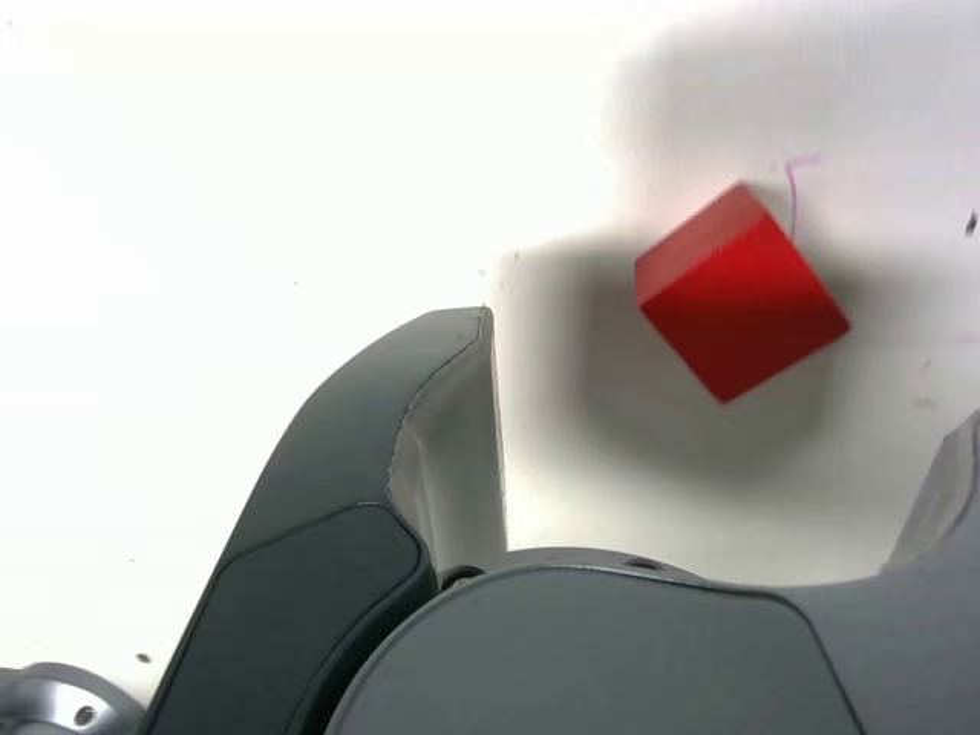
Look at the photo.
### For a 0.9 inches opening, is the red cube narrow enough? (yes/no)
no

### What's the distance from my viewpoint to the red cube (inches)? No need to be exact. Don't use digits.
six inches

